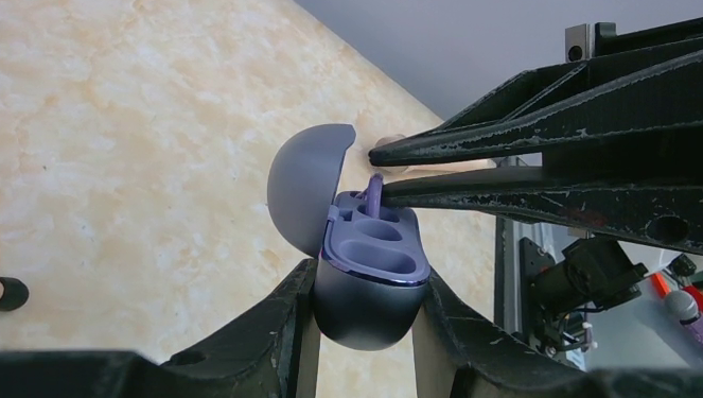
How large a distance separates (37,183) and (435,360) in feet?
1.119

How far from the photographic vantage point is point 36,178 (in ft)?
1.099

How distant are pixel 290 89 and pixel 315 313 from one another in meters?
0.486

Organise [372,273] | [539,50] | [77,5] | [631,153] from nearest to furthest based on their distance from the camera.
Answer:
[372,273], [631,153], [77,5], [539,50]

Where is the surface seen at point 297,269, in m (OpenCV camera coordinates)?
(-0.016, 0.021, 0.136)

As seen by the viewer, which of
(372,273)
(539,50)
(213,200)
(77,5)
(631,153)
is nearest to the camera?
(372,273)

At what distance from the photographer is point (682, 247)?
0.378 feet

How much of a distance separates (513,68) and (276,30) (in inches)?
15.19

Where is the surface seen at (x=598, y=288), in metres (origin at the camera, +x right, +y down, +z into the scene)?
(0.290, 0.105, 0.523)

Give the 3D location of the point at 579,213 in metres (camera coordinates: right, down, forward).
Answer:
(0.063, 0.004, 0.124)

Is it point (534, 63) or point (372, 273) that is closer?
point (372, 273)

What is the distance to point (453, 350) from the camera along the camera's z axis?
8.1 centimetres

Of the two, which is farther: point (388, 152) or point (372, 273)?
point (388, 152)

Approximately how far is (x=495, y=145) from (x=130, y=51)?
436mm

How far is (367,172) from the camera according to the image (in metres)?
0.563

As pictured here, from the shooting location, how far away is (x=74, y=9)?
0.444 m

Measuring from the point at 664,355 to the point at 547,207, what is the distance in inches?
32.40

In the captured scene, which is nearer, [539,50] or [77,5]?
[77,5]

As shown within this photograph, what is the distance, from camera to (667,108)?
4.29 inches

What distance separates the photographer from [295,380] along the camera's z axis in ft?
0.323

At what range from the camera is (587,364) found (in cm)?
60.3

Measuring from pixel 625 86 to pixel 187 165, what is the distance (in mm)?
373

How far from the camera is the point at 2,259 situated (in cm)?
29.4
